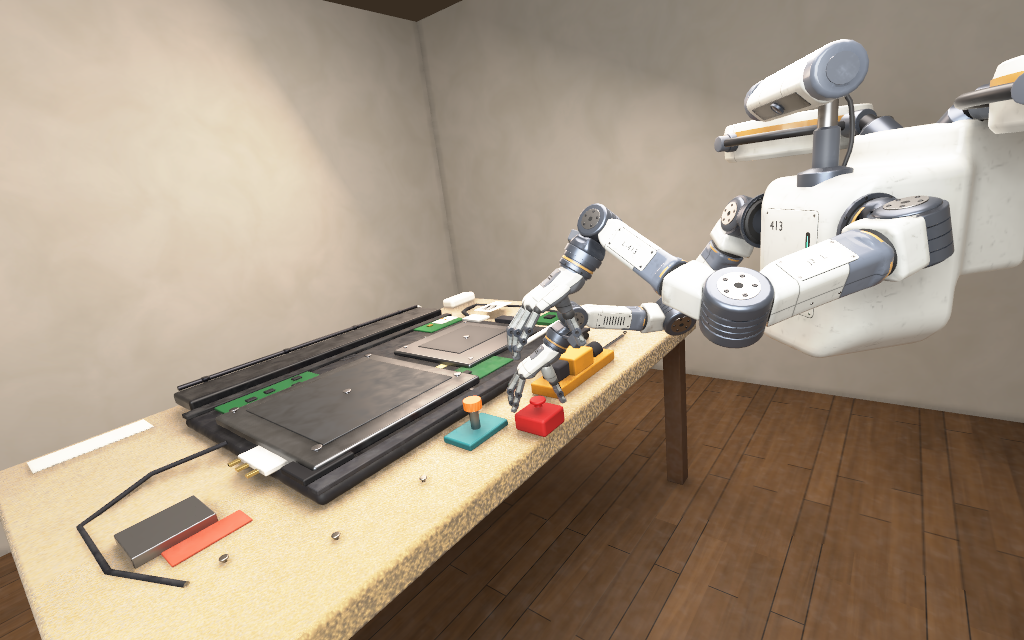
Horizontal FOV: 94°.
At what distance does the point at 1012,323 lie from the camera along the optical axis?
6.938 ft

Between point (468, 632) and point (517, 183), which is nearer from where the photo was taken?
point (468, 632)

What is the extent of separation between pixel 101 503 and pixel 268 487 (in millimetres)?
385

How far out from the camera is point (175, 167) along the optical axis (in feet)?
8.329

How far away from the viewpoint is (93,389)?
2.346 meters

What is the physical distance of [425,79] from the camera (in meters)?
3.786

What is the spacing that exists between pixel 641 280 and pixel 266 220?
2.383m

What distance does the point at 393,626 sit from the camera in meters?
1.545

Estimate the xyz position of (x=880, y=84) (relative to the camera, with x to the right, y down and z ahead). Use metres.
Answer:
(1.660, -1.061, 2.158)

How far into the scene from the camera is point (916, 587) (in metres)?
1.456

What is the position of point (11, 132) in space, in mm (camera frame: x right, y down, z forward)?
(-2159, -809, 2066)

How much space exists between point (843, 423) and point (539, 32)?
2.868 metres

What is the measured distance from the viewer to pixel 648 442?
2.402 m

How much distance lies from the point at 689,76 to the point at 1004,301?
5.931ft

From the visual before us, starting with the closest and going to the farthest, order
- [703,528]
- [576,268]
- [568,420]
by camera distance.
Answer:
1. [576,268]
2. [568,420]
3. [703,528]

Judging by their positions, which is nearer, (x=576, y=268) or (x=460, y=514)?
(x=576, y=268)

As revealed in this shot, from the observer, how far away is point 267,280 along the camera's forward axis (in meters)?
2.955

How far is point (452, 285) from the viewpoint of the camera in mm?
4192

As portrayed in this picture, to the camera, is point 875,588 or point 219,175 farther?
point 219,175

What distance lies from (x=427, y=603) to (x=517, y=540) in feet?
1.312

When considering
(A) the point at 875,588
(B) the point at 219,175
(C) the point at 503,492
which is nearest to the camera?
(C) the point at 503,492

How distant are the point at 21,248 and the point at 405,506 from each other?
239.2 cm

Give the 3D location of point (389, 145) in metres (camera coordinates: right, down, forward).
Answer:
(-0.914, -1.301, 3.572)
